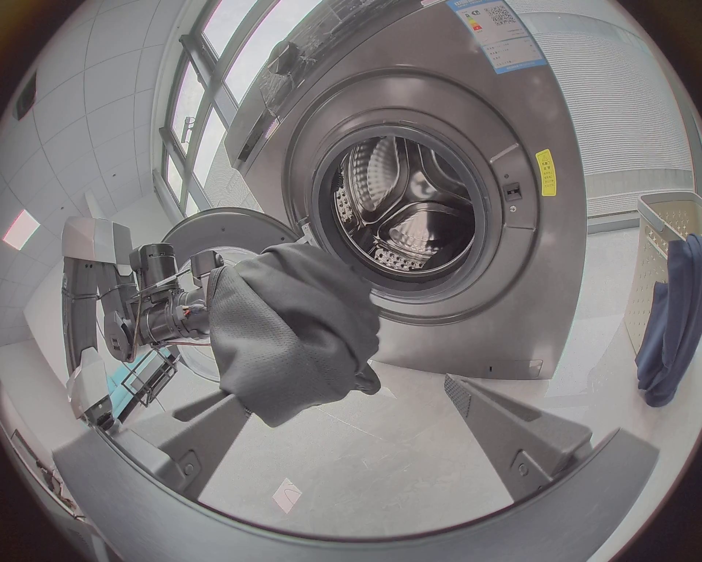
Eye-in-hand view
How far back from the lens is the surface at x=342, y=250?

42.6 cm

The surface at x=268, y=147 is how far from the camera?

30.7 cm

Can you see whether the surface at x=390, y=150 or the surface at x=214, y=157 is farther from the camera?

The surface at x=214, y=157

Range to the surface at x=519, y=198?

17.5 cm

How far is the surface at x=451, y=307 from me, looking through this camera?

34.3 cm

